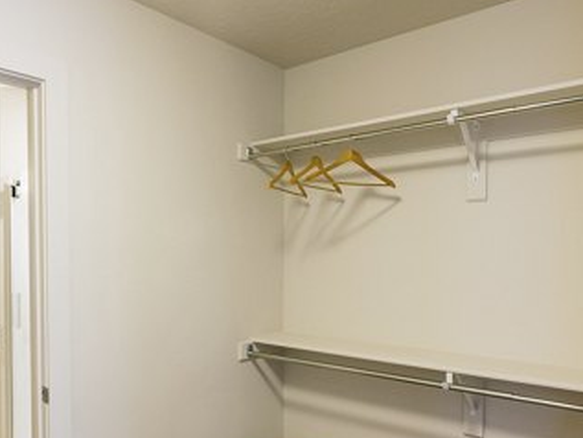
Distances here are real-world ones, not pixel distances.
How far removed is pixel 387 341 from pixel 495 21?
1414 millimetres

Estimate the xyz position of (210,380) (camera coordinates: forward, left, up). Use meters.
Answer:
(2.21, 0.38, -0.75)

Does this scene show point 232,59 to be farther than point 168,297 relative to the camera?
Yes

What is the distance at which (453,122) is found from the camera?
1861mm

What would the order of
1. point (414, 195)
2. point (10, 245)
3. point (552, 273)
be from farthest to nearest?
point (10, 245) → point (414, 195) → point (552, 273)

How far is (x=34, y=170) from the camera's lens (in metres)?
1.70

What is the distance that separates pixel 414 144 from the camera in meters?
2.25

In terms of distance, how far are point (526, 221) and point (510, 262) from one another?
168mm

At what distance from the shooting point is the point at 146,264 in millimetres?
1977

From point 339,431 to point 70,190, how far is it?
1.69 m

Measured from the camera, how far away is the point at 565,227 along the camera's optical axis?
1888mm

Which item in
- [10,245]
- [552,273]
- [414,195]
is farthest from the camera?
[10,245]

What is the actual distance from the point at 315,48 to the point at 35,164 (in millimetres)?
1426

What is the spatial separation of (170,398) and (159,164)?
1.00 metres

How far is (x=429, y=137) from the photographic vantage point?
2.20m

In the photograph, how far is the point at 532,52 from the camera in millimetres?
2012

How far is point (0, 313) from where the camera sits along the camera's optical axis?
3.02m

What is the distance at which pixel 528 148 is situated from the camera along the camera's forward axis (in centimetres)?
199

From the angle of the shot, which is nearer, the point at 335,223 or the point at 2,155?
the point at 335,223

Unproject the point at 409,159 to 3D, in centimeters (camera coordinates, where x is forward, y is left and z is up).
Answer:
(226, -52, 26)

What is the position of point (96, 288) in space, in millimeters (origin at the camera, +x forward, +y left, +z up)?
(1794, 736, -262)

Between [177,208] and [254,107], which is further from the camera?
[254,107]

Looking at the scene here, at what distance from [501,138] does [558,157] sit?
22 cm
